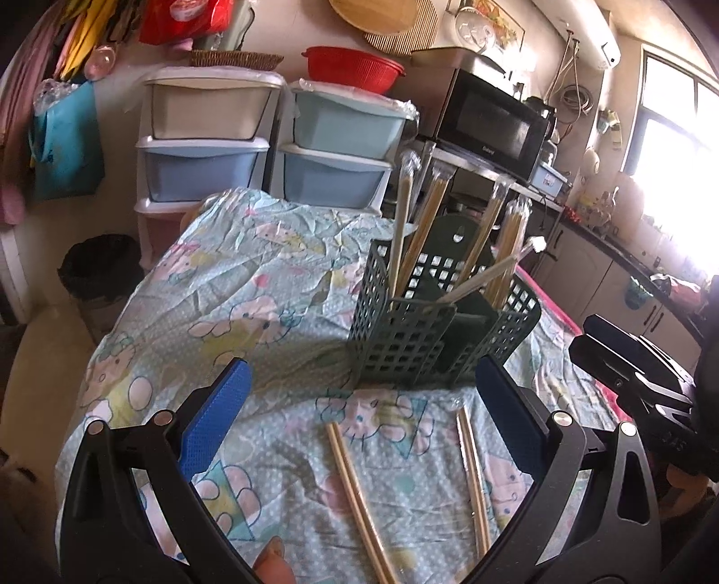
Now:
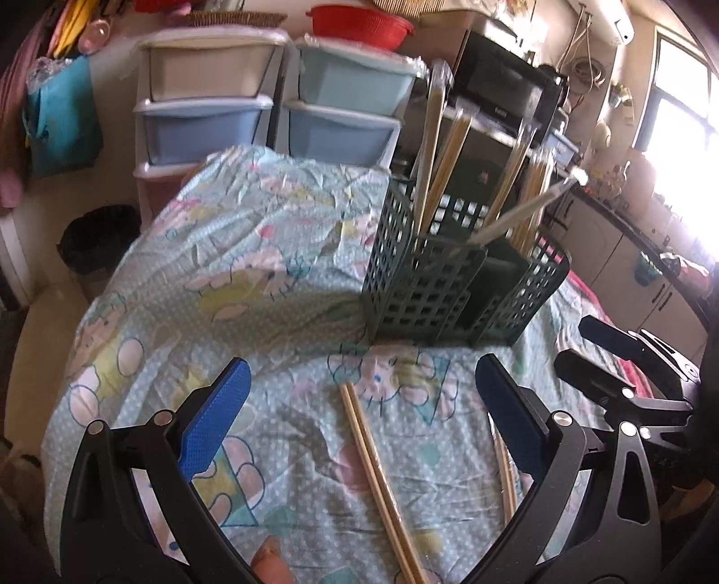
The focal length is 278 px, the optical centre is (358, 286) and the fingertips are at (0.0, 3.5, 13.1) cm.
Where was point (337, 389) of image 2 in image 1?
[324, 427]
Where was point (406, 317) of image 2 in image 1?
[385, 365]
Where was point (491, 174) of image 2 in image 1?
[466, 231]
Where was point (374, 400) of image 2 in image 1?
[356, 437]
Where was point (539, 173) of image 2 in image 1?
[515, 224]
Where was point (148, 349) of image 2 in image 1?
[156, 387]
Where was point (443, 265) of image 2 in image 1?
[417, 321]
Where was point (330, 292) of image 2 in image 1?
[319, 341]
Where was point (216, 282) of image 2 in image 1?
[217, 330]
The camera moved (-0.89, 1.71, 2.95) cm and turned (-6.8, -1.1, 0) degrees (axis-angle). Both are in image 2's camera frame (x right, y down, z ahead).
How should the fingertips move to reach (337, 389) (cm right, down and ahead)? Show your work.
Same point in image 1: (324, 427)
Lens distortion: too large to triangulate
Depth ≈ 19.0 cm
Right of the camera ≈ -1.6 cm
Down from the camera ≈ 7.4 cm
Offset = (right, down, depth) - fingertips = (-1.6, 7.4, 19.0) - (0.0, 3.5, 13.1) = (-1.6, 3.9, 5.9) cm
If I closed now, would that point be between the fingertips? no
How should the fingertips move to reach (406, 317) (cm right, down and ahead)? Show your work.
Same point in image 1: (385, 365)
Lens distortion: small
Corrected for the turn = (385, 365) rotated by (6.8, 1.1, 0) degrees = (390, 330)
Parallax in x = 390 - 406 = -16 px
Pixels from centre = 390 - 358 = 32 px
Depth = (focal length × move right - pixels from centre × move ahead) / parallax = (278 × (-0.89) - 32 × 2.95) / (-16) = (-247.42 - 94.4) / (-16) = -341.82 / (-16) = 21.4 cm
Right of the camera = (x - centre x) × depth / focal length = (406 - 358) × 21.4 / 278 = 3.7 cm
Down from the camera = (y - centre y) × depth / focal length = (317 - 286) × 21.4 / 278 = 2.4 cm
Offset = (right, down, depth) - fingertips = (3.7, 2.4, 21.4) - (0.0, 3.5, 13.1) = (3.7, -1.1, 8.3) cm
If I closed now, would that point be between the fingertips? no
